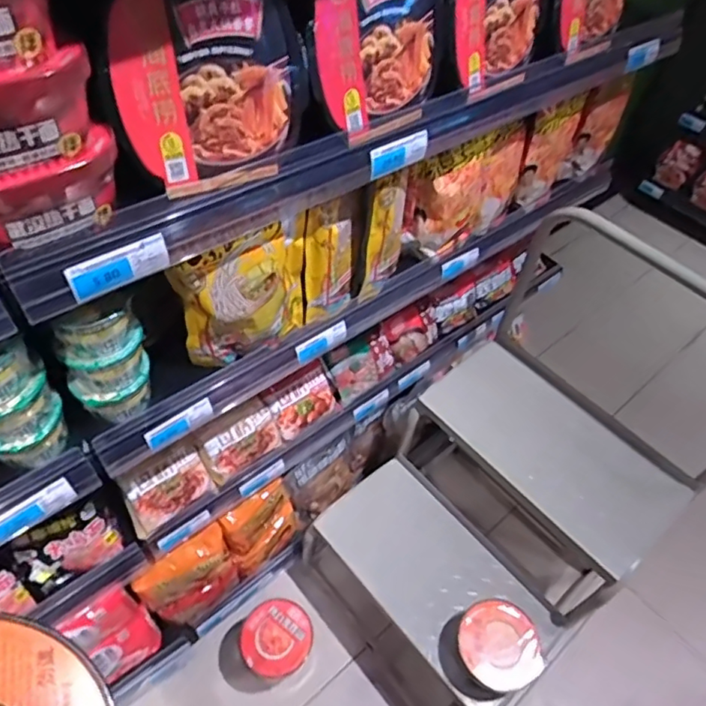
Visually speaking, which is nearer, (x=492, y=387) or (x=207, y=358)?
(x=207, y=358)

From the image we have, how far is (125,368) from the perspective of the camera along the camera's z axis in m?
0.696

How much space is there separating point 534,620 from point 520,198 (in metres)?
0.838

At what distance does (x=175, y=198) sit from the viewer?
0.573 meters

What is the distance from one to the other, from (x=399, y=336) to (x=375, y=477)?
13.33 inches

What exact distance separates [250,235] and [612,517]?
84.6 centimetres

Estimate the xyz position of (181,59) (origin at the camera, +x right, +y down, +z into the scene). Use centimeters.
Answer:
(-15.7, -27.0, 52.0)

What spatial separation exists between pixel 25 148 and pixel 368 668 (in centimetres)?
129.9

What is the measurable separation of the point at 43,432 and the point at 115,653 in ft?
2.057

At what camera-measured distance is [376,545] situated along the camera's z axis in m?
1.209

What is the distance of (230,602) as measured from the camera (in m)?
1.289

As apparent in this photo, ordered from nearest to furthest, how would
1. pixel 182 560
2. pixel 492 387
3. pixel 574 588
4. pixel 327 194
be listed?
pixel 327 194, pixel 182 560, pixel 492 387, pixel 574 588

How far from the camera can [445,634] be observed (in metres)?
1.119

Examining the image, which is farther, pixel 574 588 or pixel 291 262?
pixel 574 588

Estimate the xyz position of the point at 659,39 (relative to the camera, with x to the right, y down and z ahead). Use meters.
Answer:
(0.557, -0.570, 1.027)

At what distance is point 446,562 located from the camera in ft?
3.942

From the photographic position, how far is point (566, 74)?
0.892 m

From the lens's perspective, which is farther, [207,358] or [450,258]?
[450,258]

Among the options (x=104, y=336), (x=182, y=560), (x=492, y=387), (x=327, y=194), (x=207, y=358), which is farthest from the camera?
(x=492, y=387)

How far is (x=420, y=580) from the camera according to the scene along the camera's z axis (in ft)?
3.871

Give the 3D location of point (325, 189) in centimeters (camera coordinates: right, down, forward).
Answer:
(-3.4, -20.4, 70.5)

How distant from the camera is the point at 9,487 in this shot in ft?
2.219

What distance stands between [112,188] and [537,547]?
4.748ft
